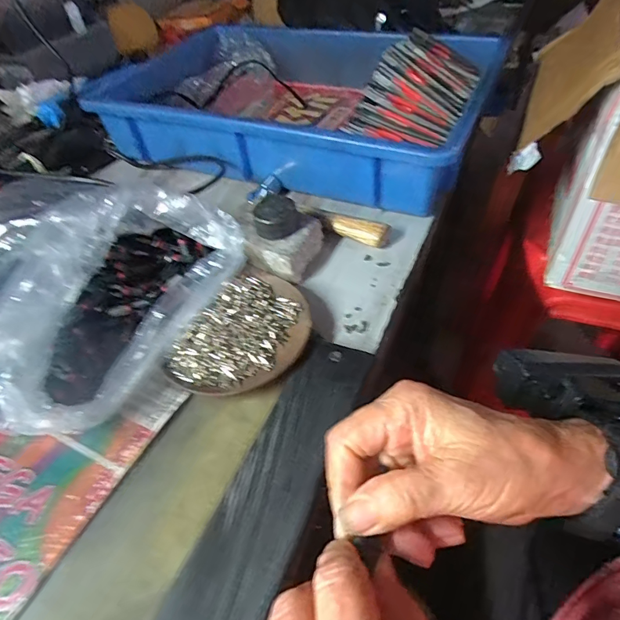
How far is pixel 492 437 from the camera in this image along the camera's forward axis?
7.60 inches

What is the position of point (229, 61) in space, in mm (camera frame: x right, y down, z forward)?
(-120, -372, 640)

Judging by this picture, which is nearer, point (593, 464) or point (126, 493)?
point (593, 464)

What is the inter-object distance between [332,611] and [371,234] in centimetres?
30.0

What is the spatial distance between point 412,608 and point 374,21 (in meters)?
0.779

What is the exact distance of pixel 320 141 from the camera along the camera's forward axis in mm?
388

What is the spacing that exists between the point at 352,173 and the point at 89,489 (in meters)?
0.329

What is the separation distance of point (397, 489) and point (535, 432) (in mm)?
72

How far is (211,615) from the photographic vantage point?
0.207 meters

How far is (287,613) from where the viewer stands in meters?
0.156

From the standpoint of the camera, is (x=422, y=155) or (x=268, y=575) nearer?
(x=268, y=575)

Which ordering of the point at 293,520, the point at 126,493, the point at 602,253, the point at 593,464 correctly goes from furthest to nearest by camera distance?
the point at 602,253 > the point at 126,493 > the point at 293,520 > the point at 593,464

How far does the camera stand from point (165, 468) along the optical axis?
0.267 m

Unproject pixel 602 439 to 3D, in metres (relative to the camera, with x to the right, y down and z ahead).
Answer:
(0.144, 0.063, 0.210)

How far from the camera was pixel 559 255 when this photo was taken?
48.5 centimetres

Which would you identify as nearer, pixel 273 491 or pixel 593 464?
pixel 593 464

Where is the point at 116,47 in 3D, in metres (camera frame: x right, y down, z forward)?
(-0.296, -0.401, 0.653)

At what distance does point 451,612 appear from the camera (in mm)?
383

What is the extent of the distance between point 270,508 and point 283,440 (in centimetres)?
4.1

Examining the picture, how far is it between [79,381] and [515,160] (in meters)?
0.433

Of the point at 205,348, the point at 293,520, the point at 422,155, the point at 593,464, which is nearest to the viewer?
the point at 593,464

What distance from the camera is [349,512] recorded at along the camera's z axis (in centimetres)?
18.7

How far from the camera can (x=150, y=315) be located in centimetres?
31.8
